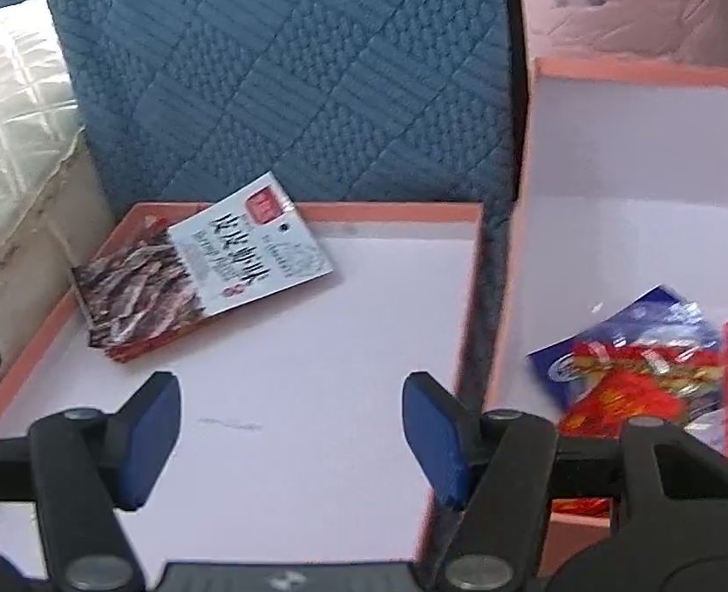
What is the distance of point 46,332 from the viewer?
46.3cm

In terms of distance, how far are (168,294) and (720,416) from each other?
38.2cm

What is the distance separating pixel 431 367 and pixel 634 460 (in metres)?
0.336

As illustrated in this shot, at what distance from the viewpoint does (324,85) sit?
463 mm

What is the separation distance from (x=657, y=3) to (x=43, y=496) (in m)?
0.994

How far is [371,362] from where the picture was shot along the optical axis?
0.427 m

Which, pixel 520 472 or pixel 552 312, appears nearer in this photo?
pixel 520 472

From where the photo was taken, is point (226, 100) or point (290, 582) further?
point (226, 100)

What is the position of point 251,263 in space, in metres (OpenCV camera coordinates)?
(-0.086, -0.025, 0.488)

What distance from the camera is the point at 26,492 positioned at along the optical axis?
0.079m

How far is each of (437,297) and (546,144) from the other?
13.7 centimetres

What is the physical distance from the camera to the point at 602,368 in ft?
1.129

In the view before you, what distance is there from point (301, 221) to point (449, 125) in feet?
0.457

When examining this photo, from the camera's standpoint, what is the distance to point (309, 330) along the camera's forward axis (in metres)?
0.455

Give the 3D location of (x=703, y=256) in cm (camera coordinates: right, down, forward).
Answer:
(24.9, -2.4, 42.4)

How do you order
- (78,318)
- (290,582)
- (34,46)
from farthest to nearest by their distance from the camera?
(34,46), (78,318), (290,582)

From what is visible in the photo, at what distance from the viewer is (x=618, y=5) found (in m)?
0.835

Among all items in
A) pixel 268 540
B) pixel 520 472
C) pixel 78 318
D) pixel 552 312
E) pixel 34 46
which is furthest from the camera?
pixel 34 46

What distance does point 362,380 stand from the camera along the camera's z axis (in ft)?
1.371

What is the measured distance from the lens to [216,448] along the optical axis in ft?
1.307

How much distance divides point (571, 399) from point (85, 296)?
37.3 cm

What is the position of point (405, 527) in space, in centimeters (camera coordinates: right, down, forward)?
(2.5, 12.8, 34.1)
